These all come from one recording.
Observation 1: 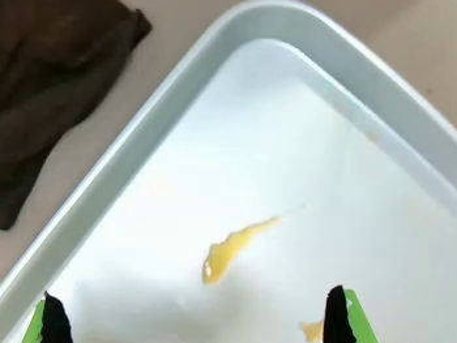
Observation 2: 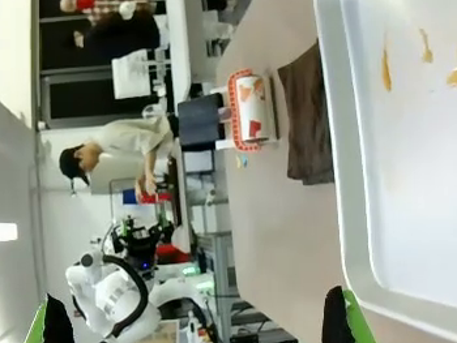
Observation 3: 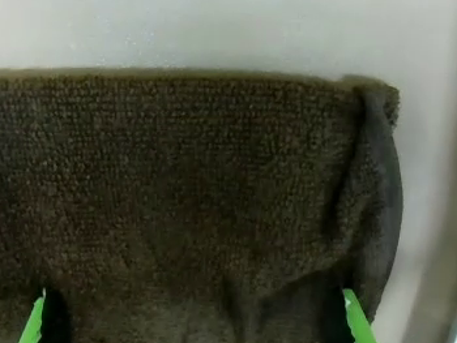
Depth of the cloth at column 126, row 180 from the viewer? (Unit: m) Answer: 0.119 meters
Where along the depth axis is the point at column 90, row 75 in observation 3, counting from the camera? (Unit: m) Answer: 0.119 meters
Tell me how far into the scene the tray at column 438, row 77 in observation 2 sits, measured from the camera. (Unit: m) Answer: 0.341 meters
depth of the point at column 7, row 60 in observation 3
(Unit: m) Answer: 0.117 meters
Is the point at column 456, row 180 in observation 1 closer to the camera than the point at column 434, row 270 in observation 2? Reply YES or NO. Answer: YES
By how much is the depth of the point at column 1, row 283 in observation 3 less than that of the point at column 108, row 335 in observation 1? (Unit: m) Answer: 0.106 meters
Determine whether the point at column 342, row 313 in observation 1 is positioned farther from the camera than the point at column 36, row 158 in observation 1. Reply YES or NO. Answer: NO
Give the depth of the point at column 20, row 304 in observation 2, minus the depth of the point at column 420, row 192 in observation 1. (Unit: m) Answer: 4.384 meters
